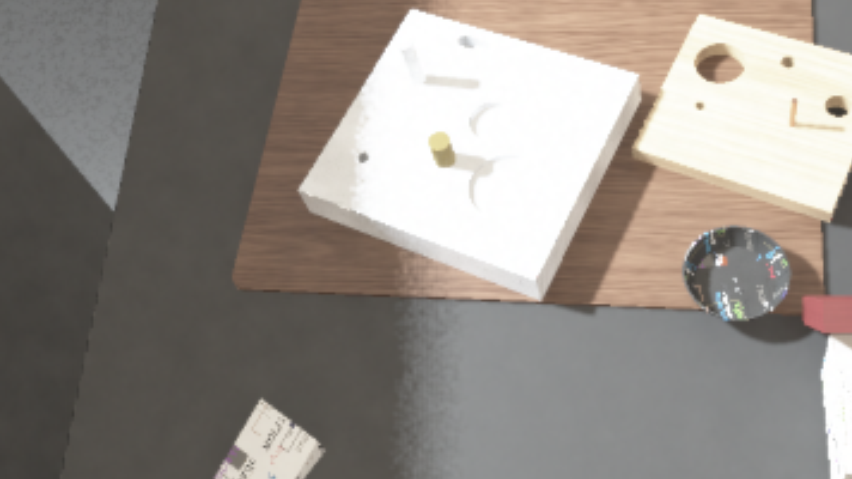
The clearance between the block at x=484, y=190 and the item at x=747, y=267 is 3 in.
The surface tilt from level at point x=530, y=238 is 0 degrees.
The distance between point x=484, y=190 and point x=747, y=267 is 7 in.
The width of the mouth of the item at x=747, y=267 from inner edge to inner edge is 2 in.
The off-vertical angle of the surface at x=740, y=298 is 90 degrees.
